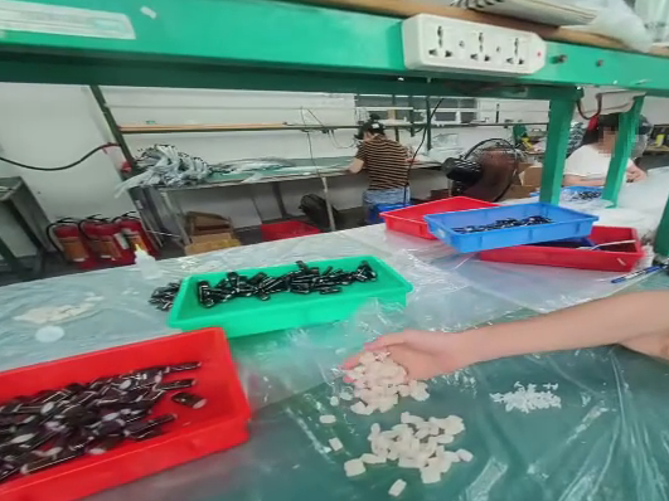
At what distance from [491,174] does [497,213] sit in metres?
0.689

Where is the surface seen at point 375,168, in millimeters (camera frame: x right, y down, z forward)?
(312, -755, 2881)

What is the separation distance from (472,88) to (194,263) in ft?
2.644

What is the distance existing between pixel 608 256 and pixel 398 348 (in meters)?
0.596

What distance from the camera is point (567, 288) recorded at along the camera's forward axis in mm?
700

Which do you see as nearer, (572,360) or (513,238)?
(572,360)

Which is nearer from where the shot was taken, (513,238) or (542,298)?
(542,298)

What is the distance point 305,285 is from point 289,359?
10.45 inches

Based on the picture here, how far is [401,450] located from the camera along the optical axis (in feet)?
1.199

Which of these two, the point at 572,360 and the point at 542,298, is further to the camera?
the point at 542,298

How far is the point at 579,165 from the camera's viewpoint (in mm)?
1894

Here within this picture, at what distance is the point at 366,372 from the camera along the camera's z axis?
46.5 cm

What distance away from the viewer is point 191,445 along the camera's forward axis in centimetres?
40.8

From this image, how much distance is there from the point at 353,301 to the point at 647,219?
2.891 feet

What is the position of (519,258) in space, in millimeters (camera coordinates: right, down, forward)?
(414, 21, 820)

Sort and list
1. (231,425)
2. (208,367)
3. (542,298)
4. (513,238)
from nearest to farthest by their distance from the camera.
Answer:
(231,425)
(208,367)
(542,298)
(513,238)

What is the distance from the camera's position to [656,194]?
106.1 cm

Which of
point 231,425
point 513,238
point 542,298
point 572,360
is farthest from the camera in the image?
point 513,238

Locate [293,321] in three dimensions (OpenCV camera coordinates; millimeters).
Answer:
(-63, 154, 660)

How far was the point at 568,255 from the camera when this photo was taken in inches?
30.25

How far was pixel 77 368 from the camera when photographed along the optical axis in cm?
60.6

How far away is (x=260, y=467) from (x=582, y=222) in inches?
33.33

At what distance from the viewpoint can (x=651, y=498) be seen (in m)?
0.254
